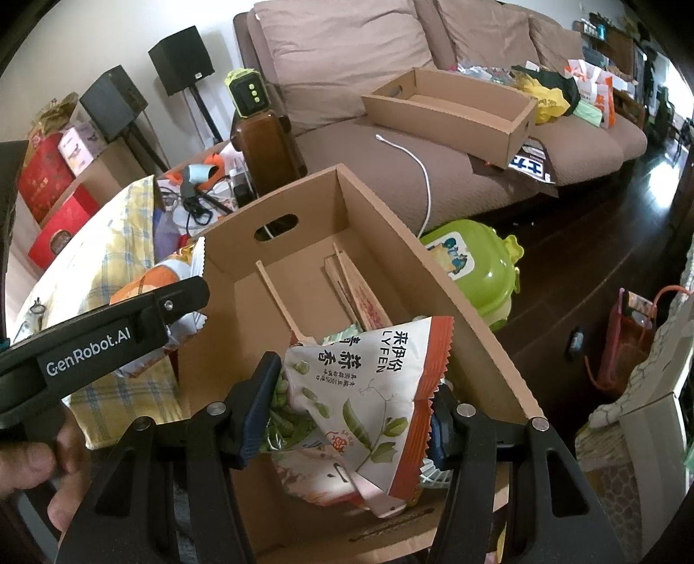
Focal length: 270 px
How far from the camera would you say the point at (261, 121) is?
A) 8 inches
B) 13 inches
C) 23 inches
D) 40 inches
B
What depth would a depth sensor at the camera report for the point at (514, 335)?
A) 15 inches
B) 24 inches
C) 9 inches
B
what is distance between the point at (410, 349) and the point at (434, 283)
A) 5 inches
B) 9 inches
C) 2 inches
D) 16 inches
A
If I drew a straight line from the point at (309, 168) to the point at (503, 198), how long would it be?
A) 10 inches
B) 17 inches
B
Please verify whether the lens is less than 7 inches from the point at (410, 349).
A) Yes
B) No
A
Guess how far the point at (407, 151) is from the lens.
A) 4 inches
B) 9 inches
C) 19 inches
C
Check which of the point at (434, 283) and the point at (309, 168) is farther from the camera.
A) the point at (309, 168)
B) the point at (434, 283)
A
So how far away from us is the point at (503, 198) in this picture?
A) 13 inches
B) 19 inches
B
